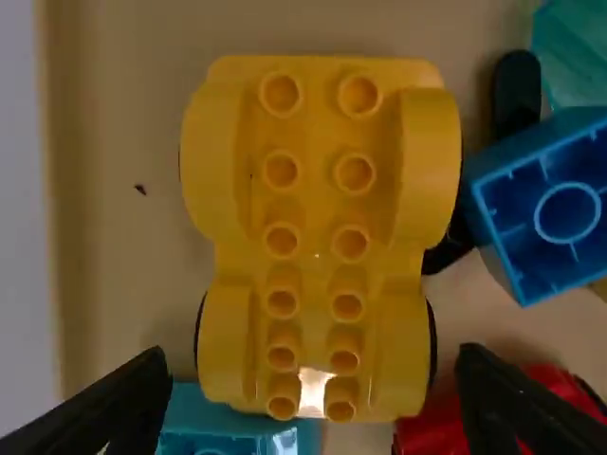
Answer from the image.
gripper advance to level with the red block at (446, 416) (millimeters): 6
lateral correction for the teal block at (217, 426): left
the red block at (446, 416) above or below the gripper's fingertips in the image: below
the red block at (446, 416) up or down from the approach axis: down
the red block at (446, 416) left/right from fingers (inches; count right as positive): +1.6
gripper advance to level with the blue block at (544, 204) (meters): 0.008
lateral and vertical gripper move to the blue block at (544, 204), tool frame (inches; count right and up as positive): [+2.1, +1.6]
